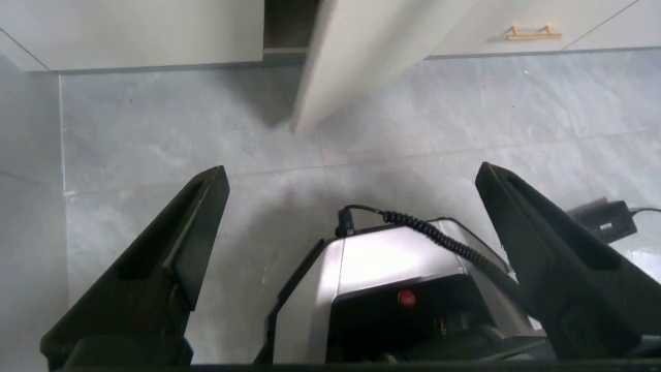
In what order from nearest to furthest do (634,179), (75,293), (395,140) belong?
(75,293) < (395,140) < (634,179)

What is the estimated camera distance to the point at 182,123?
0.76m

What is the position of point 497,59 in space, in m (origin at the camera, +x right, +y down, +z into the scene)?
(0.521, -0.410, 1.007)

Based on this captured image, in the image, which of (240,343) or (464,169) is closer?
(240,343)

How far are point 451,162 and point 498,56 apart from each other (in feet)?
1.31

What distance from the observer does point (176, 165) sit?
0.75 meters

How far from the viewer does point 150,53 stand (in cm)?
61.9

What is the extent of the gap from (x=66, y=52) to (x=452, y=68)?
90.7 cm

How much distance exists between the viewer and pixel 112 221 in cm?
69.9

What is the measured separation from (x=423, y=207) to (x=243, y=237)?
45.5cm

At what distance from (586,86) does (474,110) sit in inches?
18.24

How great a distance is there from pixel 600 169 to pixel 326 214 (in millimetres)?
881

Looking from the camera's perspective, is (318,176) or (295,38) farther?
(318,176)

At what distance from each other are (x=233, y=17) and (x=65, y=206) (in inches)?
20.11

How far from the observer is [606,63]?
1.12m

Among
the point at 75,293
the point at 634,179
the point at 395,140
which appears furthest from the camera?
the point at 634,179

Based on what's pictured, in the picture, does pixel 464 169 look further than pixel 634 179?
No

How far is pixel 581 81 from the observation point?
1.08 meters

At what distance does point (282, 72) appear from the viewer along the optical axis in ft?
2.75

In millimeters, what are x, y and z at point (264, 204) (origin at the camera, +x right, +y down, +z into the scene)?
(-142, 24, 779)

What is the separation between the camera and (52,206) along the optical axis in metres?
0.64

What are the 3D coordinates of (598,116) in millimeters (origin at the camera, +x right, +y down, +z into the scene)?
(883, -252, 1063)

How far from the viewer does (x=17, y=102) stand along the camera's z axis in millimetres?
574
